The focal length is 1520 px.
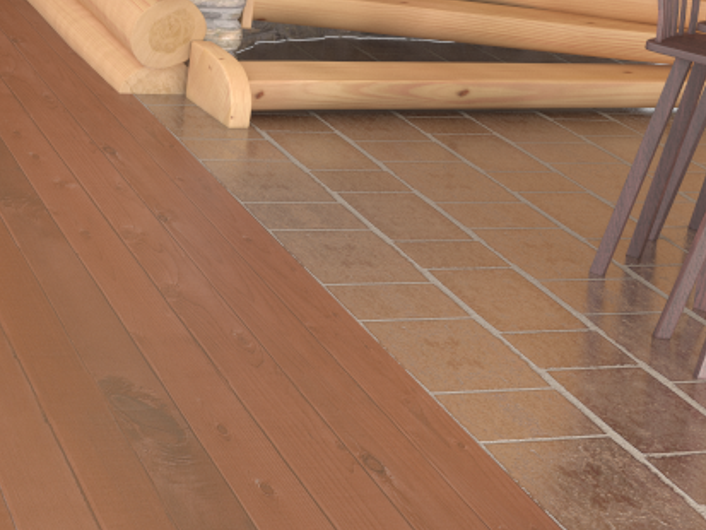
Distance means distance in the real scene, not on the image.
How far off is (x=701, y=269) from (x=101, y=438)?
2.43 meters

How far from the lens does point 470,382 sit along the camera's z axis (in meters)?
4.55

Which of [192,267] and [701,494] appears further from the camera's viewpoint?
[192,267]

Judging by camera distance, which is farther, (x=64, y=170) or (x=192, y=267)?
(x=64, y=170)

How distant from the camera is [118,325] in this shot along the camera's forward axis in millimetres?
4540

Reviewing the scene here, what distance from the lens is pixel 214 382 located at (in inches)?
168

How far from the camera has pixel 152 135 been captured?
6471 millimetres

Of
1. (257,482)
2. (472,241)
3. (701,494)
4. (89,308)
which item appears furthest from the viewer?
(472,241)

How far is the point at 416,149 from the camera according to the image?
269 inches

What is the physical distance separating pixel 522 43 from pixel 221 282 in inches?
132

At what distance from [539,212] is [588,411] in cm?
185

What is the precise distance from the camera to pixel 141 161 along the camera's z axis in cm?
611

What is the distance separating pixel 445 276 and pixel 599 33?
296 cm

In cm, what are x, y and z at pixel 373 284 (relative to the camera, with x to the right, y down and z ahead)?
(7, 7, 519)

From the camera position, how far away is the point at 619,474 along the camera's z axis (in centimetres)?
413

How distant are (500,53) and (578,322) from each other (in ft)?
13.5

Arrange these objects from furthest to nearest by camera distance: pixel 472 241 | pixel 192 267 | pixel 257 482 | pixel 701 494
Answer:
pixel 472 241
pixel 192 267
pixel 701 494
pixel 257 482

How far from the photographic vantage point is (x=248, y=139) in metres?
6.63

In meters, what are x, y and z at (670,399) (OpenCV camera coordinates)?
(0.94, 0.40, 4.65)

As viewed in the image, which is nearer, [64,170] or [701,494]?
[701,494]

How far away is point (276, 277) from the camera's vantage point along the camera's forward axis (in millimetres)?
5110

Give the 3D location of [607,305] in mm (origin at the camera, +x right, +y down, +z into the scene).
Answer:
(865, 140, 5330)

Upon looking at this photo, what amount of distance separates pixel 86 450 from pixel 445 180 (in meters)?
2.99
